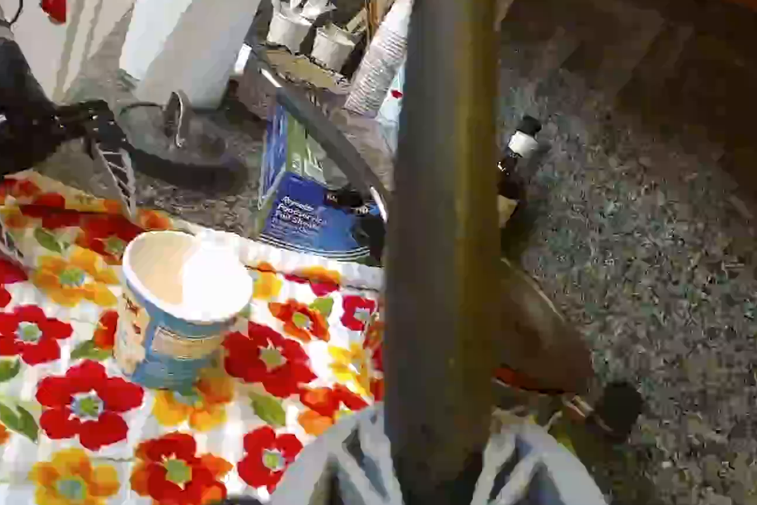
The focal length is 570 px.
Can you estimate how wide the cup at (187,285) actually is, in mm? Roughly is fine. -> The width across the cup at (187,285) works out to 81 millimeters.
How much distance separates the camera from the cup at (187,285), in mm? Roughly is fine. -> The distance from the camera to the cup at (187,285) comes out to 405 millimeters.
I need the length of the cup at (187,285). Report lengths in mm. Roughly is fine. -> Physically, the cup at (187,285) is about 113 millimeters in length.
